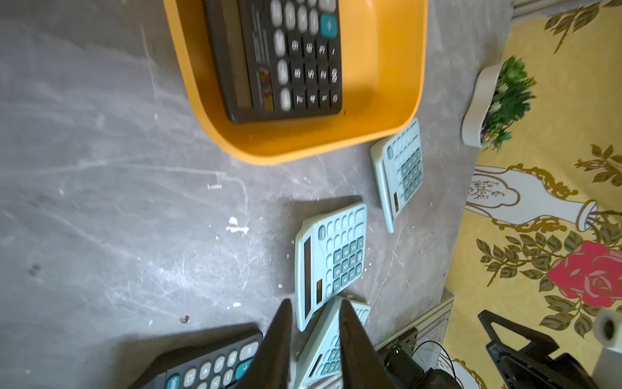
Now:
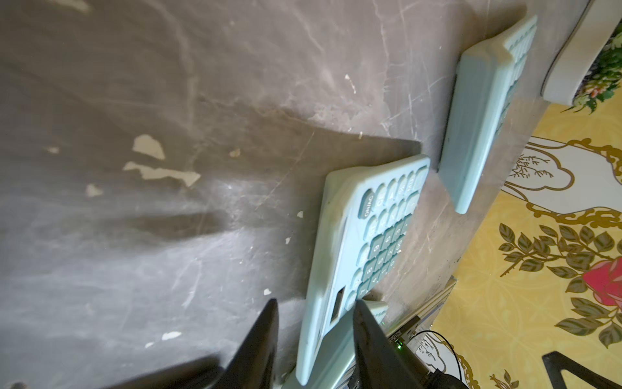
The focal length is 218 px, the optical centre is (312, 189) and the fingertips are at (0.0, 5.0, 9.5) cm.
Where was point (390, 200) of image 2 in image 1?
[338, 229]
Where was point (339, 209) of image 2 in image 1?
[301, 236]
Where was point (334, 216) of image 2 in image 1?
[300, 240]
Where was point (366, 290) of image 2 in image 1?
[340, 286]
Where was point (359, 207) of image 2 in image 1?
[318, 234]
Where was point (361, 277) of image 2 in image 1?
[332, 275]
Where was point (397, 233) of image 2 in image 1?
[353, 249]
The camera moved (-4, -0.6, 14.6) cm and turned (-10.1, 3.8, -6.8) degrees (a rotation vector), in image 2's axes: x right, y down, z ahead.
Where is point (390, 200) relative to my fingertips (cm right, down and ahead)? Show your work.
Match in image 1: (338, 229)
Lens distortion: small
With the camera's turn undone = (338, 229) rotated by (10.1, -3.8, 6.8) degrees = (321, 192)
Shift in x = 321 - 390 = -69 px
Pixels from centre = 321 - 312 = 9 px
Depth = (focal length * move right - pixels from centre * move ahead) / shift = (218 * (-4) - 9 * 14.6) / (-69) = (-872 - 131.4) / (-69) = -1003.4 / (-69) = 14.5 cm
Right of the camera = (x - centre x) * depth / focal length = (390 - 312) * 14.5 / 218 = 5.2 cm
Down from the camera = (y - centre y) * depth / focal length = (200 - 189) * 14.5 / 218 = 0.7 cm
From the fingertips = (right, down, depth) - fingertips = (5.2, 0.7, 14.5) - (0.0, 5.0, 9.5) = (5.2, -4.3, 5.0) cm
Between the fingers? no
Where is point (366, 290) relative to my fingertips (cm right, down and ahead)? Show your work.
Match in image 1: (340, 286)
Lens distortion: small
With the camera's turn undone = (340, 286) rotated by (10.1, -3.8, 6.8) degrees = (315, 244)
Shift in x = 315 - 366 = -51 px
Pixels from centre = 315 - 312 = 3 px
Depth = (focal length * move right - pixels from centre * move ahead) / shift = (218 * (-4) - 3 * 14.6) / (-51) = (-872 - 43.8) / (-51) = -915.8 / (-51) = 18.0 cm
Right of the camera ~ 4.5 cm
Down from the camera ~ 7.8 cm
From the fingertips = (right, down, depth) - fingertips = (4.5, 7.8, 18.0) - (0.0, 5.0, 9.5) = (4.5, 2.8, 8.5) cm
Between the fingers? no
